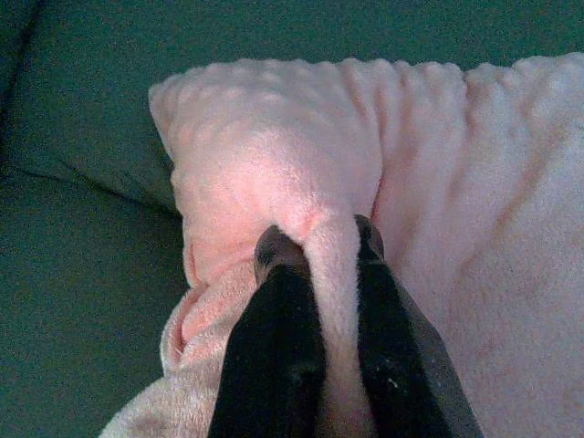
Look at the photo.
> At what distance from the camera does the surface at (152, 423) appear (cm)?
Approx. 7.7 centimeters
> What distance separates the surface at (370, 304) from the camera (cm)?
Approx. 6.4 centimeters
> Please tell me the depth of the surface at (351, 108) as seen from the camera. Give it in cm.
Approx. 13.3 centimeters
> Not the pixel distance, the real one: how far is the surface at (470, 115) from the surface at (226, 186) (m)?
Approx. 0.095 meters
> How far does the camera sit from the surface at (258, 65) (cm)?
Approx. 17.4 centimeters
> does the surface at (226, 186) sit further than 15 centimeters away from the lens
No
